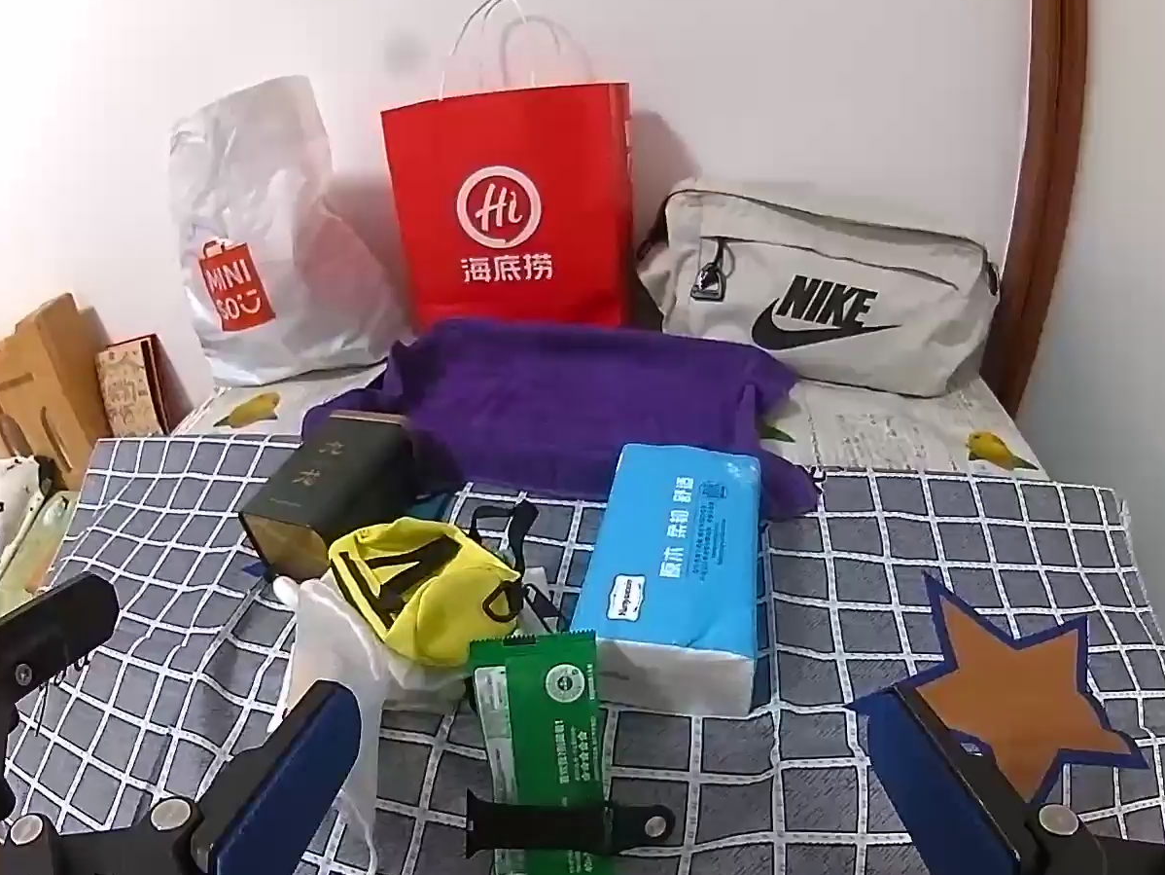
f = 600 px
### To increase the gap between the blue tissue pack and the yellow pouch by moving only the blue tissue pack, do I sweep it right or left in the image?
Right.

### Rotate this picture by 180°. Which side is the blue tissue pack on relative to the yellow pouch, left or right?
Left.

